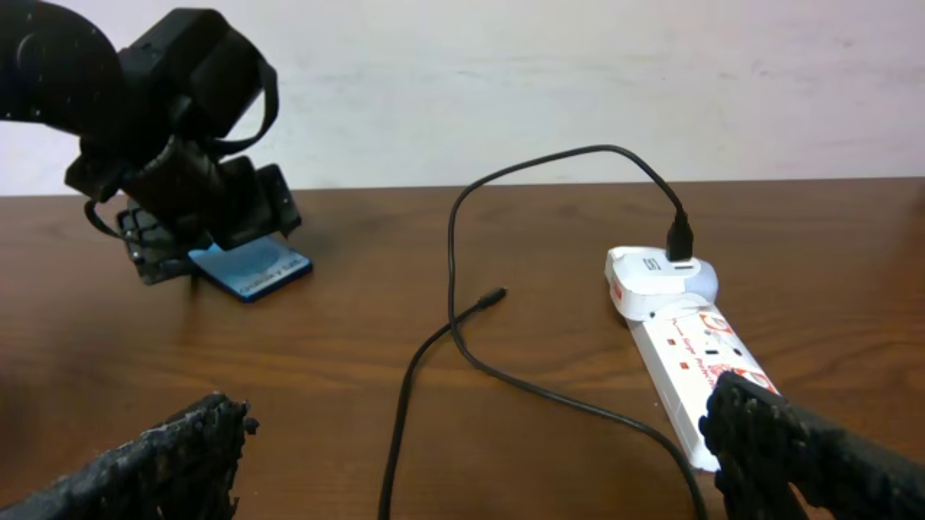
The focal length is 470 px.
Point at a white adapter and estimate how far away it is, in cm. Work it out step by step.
Pixel: (662, 291)
Edge pixels: (646, 368), (730, 328)
Apparent span = √((730 − 646)² + (368 − 328)²) = 93 px
True span ≈ 6.5 cm
Distance = focal length × true span / apparent span = 470 × 6.5 / 93 = 32.8 cm
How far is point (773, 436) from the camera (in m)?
0.075
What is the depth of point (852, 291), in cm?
39.3
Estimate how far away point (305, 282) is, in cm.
43.6
